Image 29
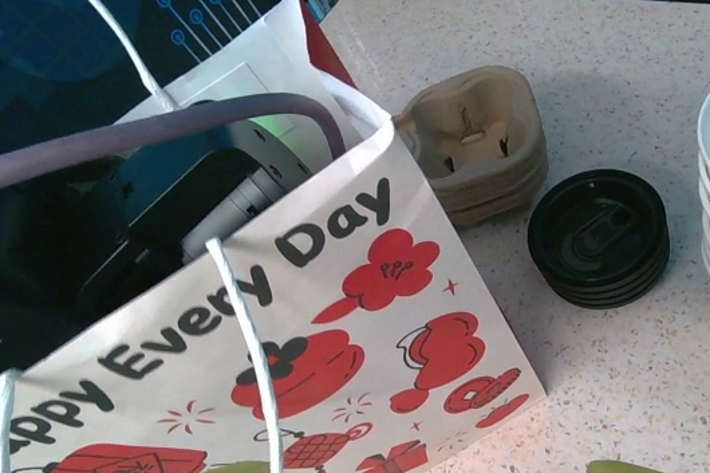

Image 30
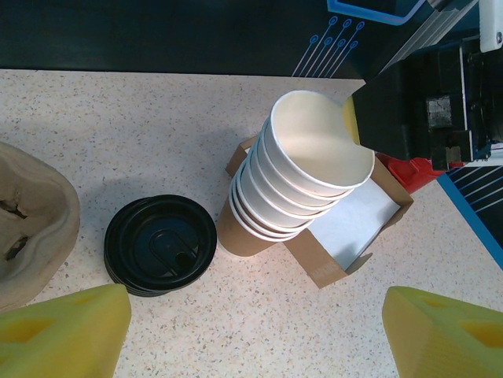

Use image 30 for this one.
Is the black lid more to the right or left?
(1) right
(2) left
(2) left
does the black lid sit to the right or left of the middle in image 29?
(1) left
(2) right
(2) right
